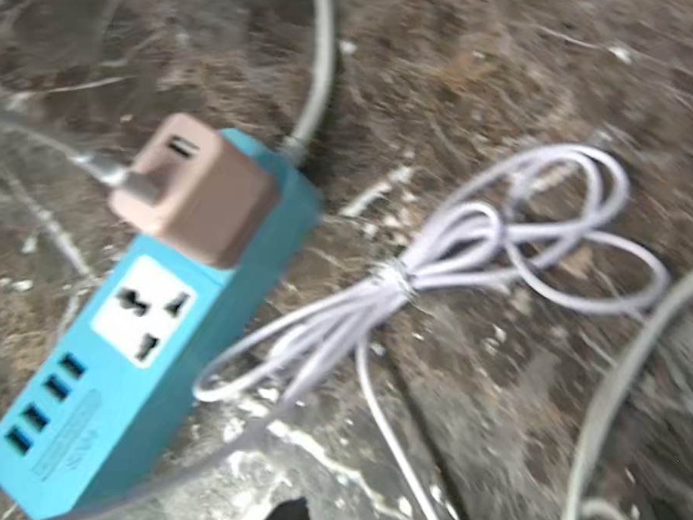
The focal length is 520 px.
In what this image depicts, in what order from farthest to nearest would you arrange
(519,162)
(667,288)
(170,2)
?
(170,2) → (519,162) → (667,288)

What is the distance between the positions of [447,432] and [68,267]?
8.09 inches

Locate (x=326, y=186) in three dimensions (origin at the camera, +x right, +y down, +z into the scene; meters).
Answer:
(-0.008, -0.034, 0.261)

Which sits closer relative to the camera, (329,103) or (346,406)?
(346,406)

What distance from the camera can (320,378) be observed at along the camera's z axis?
0.237 m

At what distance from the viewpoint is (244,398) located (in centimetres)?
24.7

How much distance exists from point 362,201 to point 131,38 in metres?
0.177

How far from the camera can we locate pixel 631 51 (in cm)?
22.5

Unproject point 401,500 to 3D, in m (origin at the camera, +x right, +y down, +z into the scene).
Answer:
(0.024, 0.090, 0.213)

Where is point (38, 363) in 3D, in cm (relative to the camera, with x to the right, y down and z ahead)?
(-14.0, 4.4, 28.7)

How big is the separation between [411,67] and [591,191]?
110mm

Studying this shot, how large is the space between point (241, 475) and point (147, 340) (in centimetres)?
6.5

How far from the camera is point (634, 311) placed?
0.645 ft

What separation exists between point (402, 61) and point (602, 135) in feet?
0.357

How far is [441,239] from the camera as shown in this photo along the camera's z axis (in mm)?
214

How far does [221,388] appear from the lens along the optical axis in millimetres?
251

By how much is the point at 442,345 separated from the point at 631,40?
0.166 metres

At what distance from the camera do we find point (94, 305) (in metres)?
0.248

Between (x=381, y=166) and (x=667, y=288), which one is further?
(x=381, y=166)

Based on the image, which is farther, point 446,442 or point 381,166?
point 381,166

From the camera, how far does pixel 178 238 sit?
0.199 metres

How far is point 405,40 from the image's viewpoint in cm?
26.8

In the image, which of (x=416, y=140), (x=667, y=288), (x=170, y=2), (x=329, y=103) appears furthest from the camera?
(x=170, y=2)
